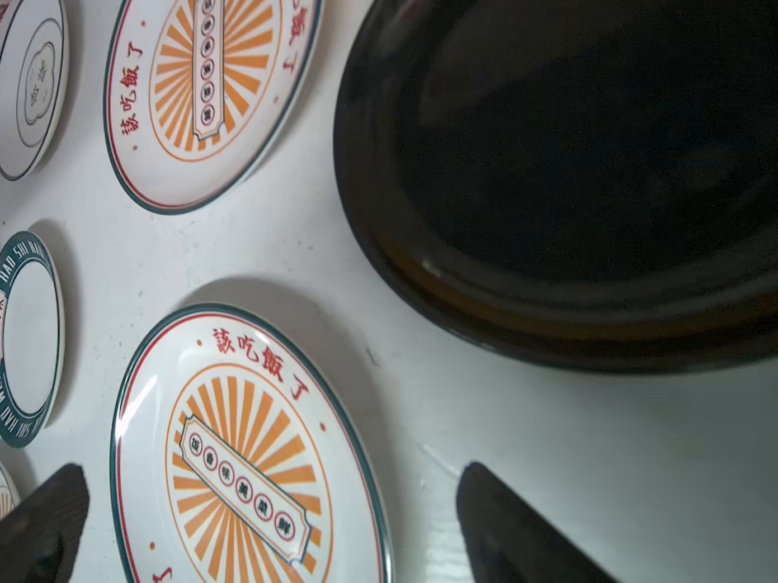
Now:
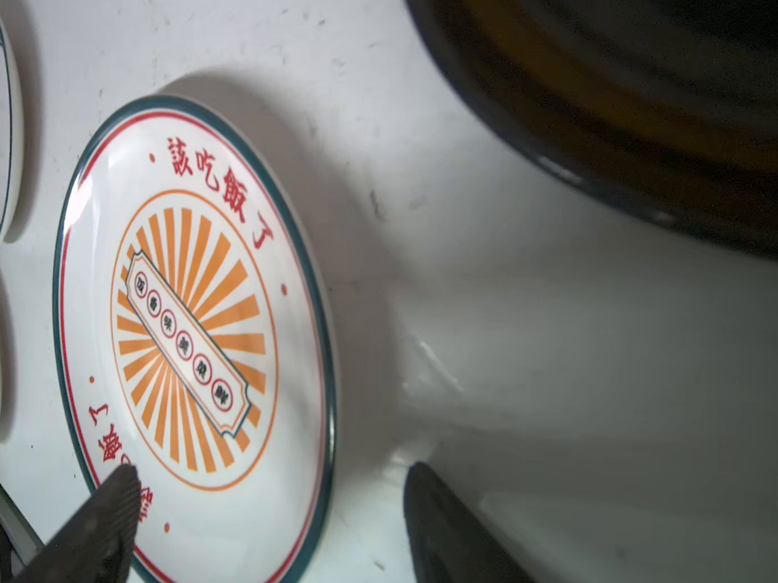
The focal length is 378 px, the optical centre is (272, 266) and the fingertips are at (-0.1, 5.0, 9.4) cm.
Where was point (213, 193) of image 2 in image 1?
[254, 363]
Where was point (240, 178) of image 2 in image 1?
[275, 351]
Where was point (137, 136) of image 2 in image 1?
[186, 330]
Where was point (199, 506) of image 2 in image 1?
out of view
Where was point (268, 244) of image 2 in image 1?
[304, 395]
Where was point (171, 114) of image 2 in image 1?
[214, 314]
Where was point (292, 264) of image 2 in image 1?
[326, 406]
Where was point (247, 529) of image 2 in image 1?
out of view
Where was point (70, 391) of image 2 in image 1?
[132, 561]
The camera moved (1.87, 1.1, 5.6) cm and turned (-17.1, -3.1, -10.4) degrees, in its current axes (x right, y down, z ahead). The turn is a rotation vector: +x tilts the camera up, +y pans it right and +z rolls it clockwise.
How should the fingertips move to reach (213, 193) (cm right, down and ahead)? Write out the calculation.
Match in image 1: (254, 363)
Lens distortion: small
Without the rotation = (254, 363) rotated by (17.1, 3.1, 10.4) degrees = (268, 246)
Parallax in x = 268 − 213 = 55 px
Pixels from centre = 268 − 272 = -4 px
Depth = (focal length × move right − pixels from centre × move ahead) / parallax = (378 × 1.87 − (-4) × 5.6) / 55 = (706.86 − (-22.4)) / 55 = 729.26 / 55 = 13.3 cm
Right of the camera ≈ -2.1 cm
Down from the camera ≈ -2.4 cm
From the fingertips = (right, down, depth) − fingertips = (-2.1, -2.4, 13.3) − (-0.1, 5.0, 9.4) = (-2.0, -7.4, 3.9) cm
If I closed now, would that point be between the fingertips? no
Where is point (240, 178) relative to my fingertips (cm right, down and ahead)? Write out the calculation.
Match in image 1: (275, 351)
Lens distortion: small, but non-square pixels can throw off triangulation
Depth by eye ≈ 11.5 cm
Right of the camera ≈ -1.0 cm
Down from the camera ≈ -2.5 cm
From the fingertips = (right, down, depth) − fingertips = (-1.0, -2.5, 11.5) − (-0.1, 5.0, 9.4) = (-0.9, -7.5, 2.1) cm
If I closed now, would that point be between the fingertips? no
